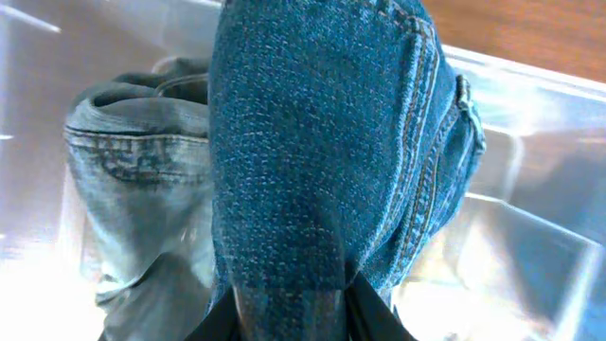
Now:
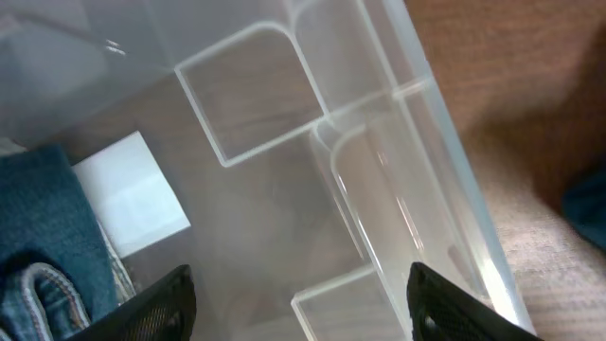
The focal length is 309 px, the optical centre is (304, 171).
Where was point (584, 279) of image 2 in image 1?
[513, 301]
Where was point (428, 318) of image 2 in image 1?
on the gripper
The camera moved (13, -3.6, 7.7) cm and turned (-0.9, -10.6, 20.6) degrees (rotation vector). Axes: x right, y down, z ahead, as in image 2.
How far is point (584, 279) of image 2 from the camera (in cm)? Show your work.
In image 1: (513, 301)
Lens distortion: small
Without the rotation = (513, 301) rotated by (0.9, 10.6, -20.6) degrees = (647, 211)
Parallax in y = 211 − 279 = -68 px
Pixels from centre = 211 − 171 = 40 px
Depth = (focal length × move down − pixels from centre × move ahead) ÷ parallax = (309 × (-3.6) − 40 × 7.7) ÷ (-68) = (-1112.4 − 308) ÷ (-68) = -1420.4 ÷ (-68) = 20.9 cm
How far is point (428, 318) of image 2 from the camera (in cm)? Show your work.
In image 1: it moves with the camera, so can't triangulate
Depth by eye ≈ 8.1 cm
